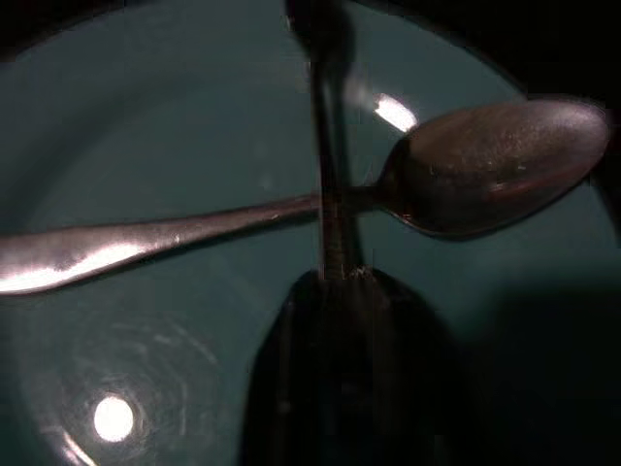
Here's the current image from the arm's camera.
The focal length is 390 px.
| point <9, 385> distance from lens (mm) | 106 |
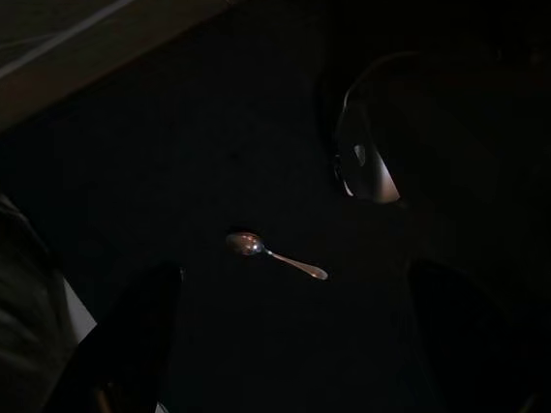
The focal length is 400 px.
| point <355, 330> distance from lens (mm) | 553 |
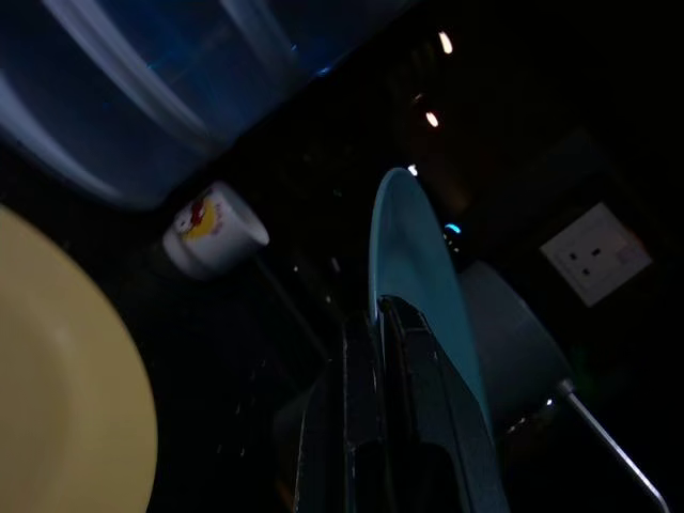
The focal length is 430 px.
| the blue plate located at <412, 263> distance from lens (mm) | 214 |
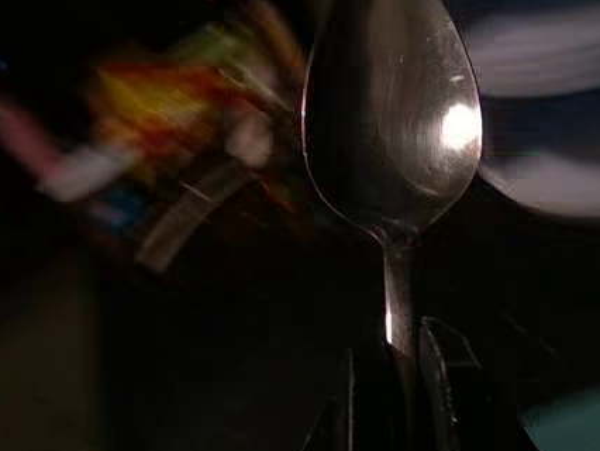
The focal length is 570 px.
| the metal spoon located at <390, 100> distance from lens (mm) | 128 |
